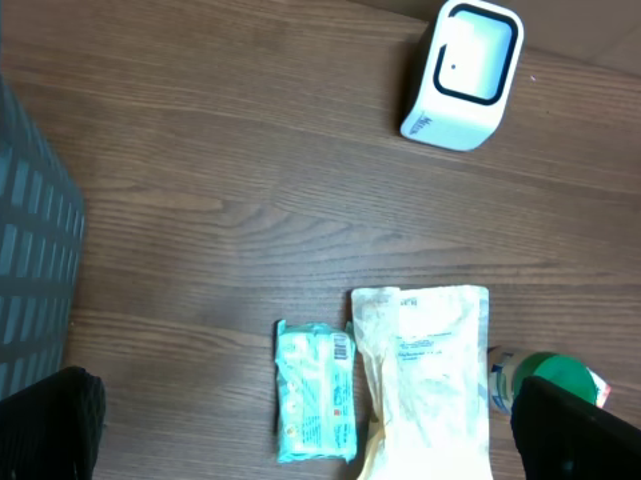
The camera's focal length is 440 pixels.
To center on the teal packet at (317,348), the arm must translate right.
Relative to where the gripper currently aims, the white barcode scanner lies 16 cm right and 6 cm up.
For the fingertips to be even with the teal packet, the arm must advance 25 cm.
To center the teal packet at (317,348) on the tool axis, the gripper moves 1 cm right and 19 cm down.
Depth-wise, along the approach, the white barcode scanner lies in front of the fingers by 39 cm.
